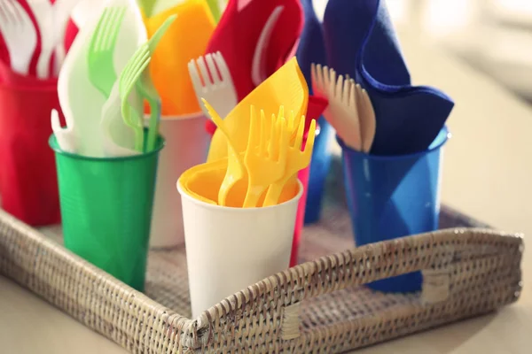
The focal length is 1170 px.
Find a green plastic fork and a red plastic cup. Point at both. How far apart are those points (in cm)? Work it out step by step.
Green plastic fork: pixel (144, 89), depth ≈ 76.5 cm
Red plastic cup: pixel (300, 215), depth ≈ 82.2 cm
Difference across the image ≈ 13.3 cm
Depth difference = 82.2 − 76.5 = 5.7 cm
Distance = √(difference across the image² + depth difference²) = √(13.3² + 5.7²) = 14.5 cm
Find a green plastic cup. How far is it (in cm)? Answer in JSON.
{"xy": [107, 209], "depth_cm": 77.7}
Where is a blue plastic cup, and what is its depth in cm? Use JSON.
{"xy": [394, 200], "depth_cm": 80.3}
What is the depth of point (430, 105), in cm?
77.0
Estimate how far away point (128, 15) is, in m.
0.768
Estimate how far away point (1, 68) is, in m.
0.840
